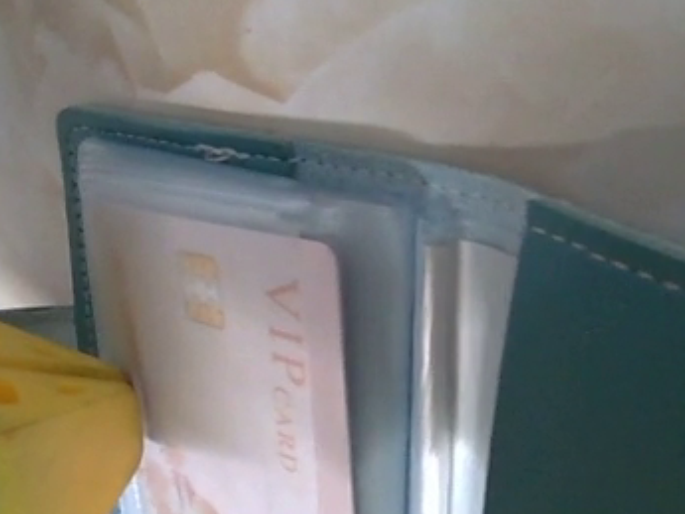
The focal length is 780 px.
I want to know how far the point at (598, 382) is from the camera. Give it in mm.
about 76 millimetres
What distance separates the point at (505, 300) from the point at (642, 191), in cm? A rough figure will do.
about 2 centimetres
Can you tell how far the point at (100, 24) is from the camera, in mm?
about 138 millimetres
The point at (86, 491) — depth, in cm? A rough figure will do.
about 12 centimetres
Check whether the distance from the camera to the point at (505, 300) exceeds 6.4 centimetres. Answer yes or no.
yes
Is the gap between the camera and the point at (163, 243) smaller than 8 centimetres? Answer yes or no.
no
